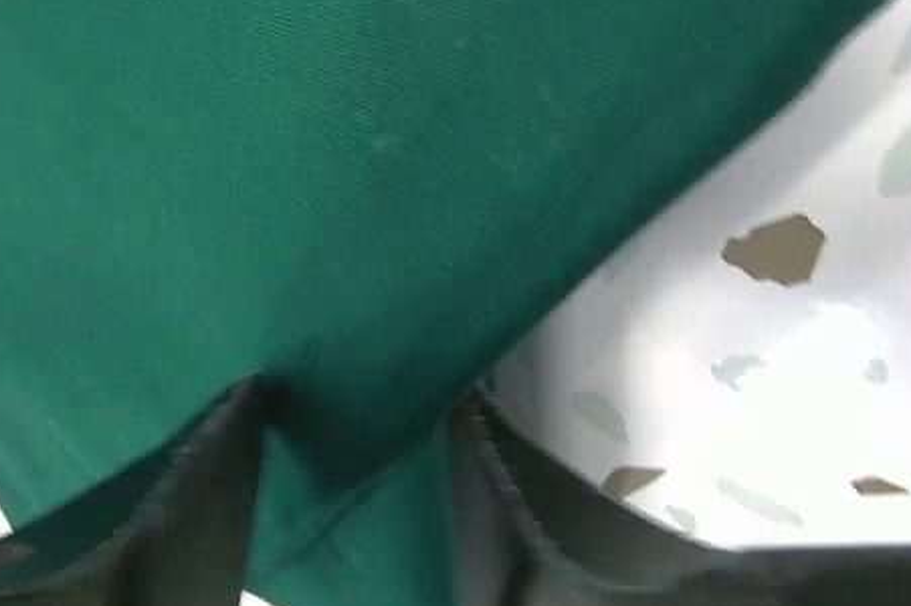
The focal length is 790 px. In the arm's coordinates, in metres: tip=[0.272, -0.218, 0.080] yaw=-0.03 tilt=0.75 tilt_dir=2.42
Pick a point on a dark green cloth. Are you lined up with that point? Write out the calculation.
Dark green cloth: pixel (287, 69)
Going straight down, the gripper lands at: (357, 383)
Offset right in the image: about -0.005 m
Offset up in the image: about 0.059 m
Image right, in the arm's axes = (cos(yaw), sin(yaw)) = (cos(-0.03), sin(-0.03)) = (1.000, -0.030)
Image up, in the arm's axes = (-sin(yaw), cos(yaw)) = (0.030, 1.000)
Move = offset right * image right + offset up * image up = -0.005 * (1.000, -0.030) + 0.059 * (0.030, 1.000) = (-0.003, 0.059) m
New position = tip + move = (0.272, -0.218) + (-0.003, 0.059) = (0.269, -0.159) m
Length of the move = sqrt((-0.003)^2 + 0.059^2) = 0.059 m
Lined up (within 0.02 m)? 0.059 >= 0.02, so no
